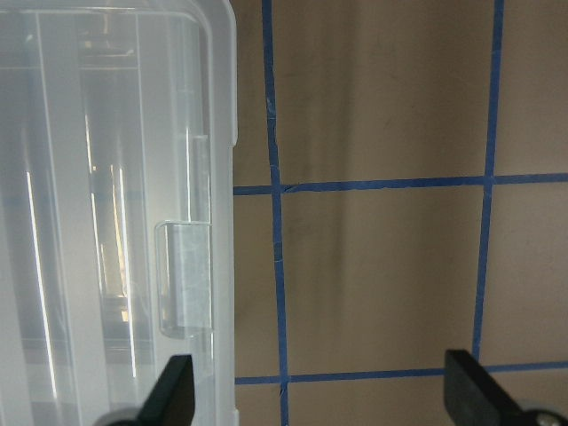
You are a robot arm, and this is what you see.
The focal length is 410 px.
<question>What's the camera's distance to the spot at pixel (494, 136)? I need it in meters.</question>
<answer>0.447 meters</answer>
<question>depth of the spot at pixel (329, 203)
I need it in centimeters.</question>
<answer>45.9 centimeters</answer>
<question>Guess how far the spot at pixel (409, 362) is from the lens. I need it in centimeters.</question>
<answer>50.6 centimeters</answer>
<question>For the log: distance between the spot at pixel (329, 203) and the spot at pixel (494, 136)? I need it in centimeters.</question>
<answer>19.2 centimeters</answer>
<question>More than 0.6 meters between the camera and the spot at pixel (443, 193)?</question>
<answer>no</answer>
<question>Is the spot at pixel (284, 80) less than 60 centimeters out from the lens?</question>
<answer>yes</answer>
